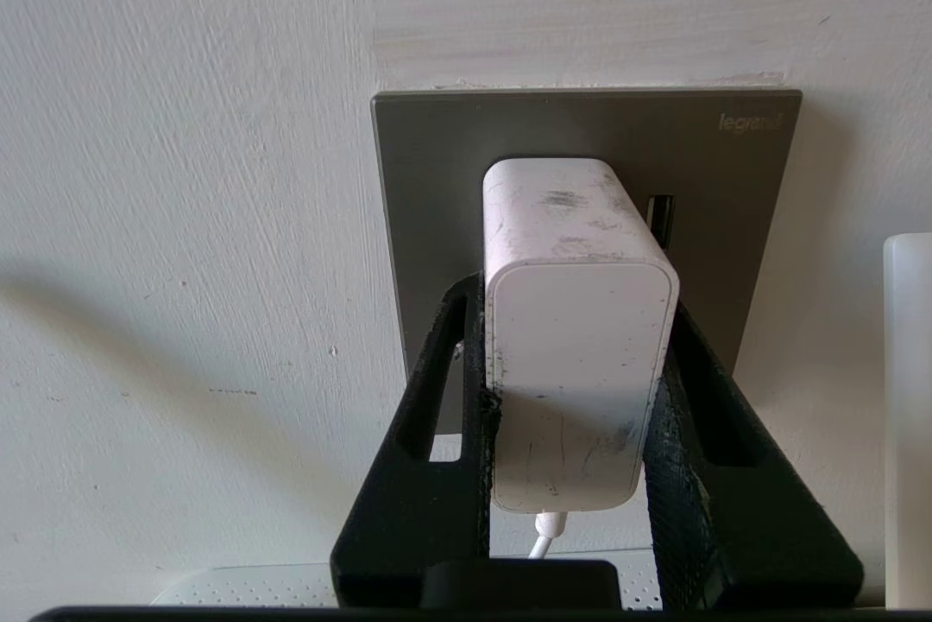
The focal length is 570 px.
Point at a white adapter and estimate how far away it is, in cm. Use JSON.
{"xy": [582, 282], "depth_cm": 8.8}
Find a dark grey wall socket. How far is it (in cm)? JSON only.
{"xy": [693, 145], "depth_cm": 11.9}
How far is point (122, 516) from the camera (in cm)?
18.5
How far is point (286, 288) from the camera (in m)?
0.143
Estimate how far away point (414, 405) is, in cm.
9.1
